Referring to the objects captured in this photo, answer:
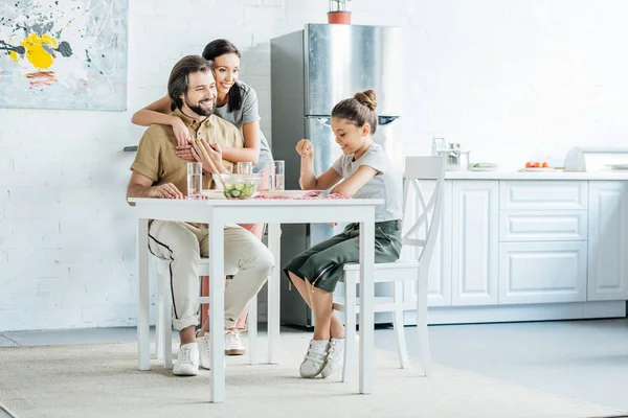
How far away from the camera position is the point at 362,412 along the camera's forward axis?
490 centimetres

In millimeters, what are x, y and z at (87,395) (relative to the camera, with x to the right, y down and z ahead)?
(-725, 598, 5263)

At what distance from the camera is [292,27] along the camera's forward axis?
340 inches

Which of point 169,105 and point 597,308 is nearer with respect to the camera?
point 169,105

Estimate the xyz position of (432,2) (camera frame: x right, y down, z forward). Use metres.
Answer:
(0.66, -1.14, 9.10)

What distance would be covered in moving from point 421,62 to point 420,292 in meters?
3.28

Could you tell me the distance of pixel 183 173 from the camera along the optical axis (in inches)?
239

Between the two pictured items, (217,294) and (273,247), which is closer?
(217,294)

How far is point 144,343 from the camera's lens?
604cm

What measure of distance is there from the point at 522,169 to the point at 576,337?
4.29 feet

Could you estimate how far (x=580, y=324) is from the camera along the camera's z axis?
8.61m

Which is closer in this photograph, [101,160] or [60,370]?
[60,370]

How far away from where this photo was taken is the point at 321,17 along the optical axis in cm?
873

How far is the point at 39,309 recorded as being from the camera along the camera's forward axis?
7965 mm

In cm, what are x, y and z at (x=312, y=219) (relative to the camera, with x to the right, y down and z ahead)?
(0, 3, 522)

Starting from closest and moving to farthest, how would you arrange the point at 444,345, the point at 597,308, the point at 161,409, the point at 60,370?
the point at 161,409, the point at 60,370, the point at 444,345, the point at 597,308

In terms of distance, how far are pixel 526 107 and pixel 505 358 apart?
3.00 meters

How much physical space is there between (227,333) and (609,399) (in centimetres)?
184

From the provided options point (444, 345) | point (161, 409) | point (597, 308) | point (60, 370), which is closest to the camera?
point (161, 409)

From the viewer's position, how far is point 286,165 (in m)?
8.33

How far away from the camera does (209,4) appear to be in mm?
8381

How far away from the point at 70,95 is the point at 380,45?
60.3 inches

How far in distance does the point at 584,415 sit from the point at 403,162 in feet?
11.7
